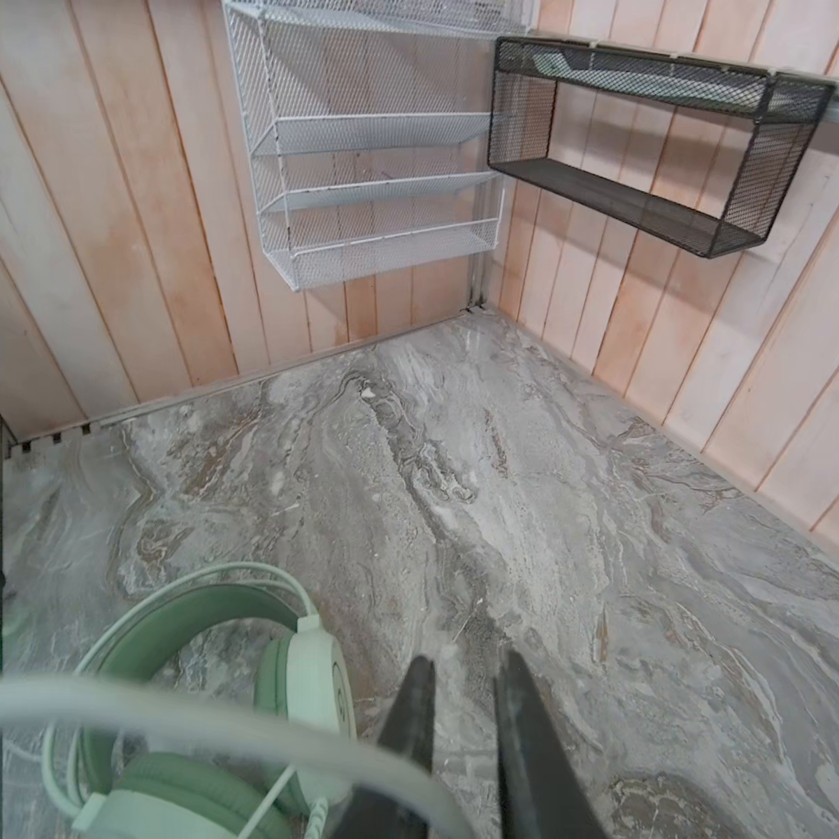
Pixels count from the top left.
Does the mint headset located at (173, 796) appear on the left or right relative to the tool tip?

left

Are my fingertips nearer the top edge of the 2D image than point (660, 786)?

yes

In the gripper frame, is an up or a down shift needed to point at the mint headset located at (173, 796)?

down

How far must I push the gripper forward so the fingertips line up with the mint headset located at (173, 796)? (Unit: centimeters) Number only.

7.2

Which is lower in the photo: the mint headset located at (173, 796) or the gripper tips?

the mint headset located at (173, 796)

